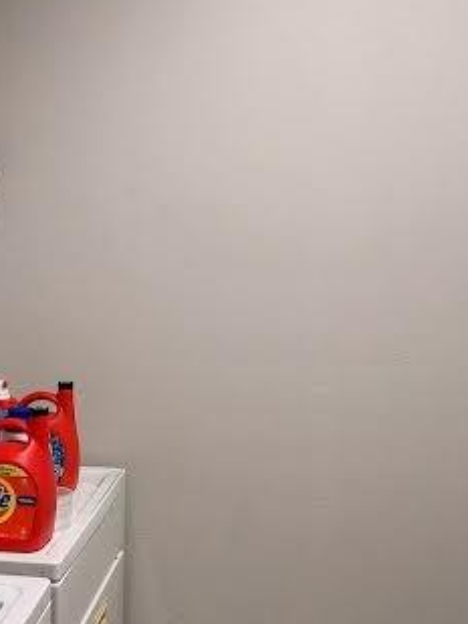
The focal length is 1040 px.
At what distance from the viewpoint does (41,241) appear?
8.12 feet

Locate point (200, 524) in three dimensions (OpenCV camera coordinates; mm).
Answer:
(-82, 516, 2508)

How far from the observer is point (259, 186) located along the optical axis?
7.99 ft

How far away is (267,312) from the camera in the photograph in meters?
2.46

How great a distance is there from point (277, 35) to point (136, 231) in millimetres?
548

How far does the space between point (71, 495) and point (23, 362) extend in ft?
1.46

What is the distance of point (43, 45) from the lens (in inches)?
96.0

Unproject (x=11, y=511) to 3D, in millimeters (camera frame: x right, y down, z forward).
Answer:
(-405, 364, 1846)

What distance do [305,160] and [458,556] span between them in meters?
0.99

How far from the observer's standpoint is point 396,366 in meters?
2.45

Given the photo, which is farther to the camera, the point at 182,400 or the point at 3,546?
the point at 182,400

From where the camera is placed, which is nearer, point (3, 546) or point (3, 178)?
point (3, 546)

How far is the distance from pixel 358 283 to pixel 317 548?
639mm

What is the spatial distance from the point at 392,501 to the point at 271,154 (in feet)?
2.82

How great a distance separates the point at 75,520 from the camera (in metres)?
2.07

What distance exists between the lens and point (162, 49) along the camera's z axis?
2.43m

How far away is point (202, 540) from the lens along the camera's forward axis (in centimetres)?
251

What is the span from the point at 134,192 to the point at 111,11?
42 centimetres

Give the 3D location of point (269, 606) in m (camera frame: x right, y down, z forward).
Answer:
(0.08, 0.72, 2.52)

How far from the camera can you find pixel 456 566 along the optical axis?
8.14 feet

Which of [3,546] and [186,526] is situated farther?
[186,526]
